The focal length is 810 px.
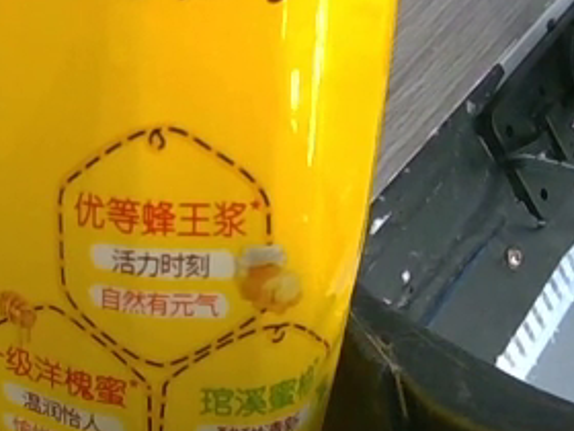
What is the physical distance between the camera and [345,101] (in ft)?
0.286

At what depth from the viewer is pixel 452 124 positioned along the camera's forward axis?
41.5 cm

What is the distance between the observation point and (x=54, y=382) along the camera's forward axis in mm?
92

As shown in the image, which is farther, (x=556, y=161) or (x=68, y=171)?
(x=556, y=161)

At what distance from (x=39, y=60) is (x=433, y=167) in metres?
0.337

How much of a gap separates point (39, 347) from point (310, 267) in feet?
0.106

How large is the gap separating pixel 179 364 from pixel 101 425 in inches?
0.50

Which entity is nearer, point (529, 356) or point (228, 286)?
point (228, 286)

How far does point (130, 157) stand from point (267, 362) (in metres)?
0.028

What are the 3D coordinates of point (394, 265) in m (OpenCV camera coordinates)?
(0.047, 0.022, 0.379)

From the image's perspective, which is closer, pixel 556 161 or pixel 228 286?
pixel 228 286

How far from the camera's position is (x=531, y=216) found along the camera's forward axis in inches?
17.56

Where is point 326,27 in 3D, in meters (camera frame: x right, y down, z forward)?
(0.004, -0.019, 0.083)

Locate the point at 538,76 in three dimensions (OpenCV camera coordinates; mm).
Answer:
(133, -75, 453)

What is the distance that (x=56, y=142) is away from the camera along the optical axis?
8.2 centimetres

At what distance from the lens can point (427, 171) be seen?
39.9 cm

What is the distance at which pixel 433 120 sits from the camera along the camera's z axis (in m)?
0.406

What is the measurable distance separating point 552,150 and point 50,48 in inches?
16.14

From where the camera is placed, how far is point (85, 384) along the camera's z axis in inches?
3.58

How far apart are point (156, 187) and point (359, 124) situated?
0.93 inches

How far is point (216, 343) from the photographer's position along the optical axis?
0.294 feet
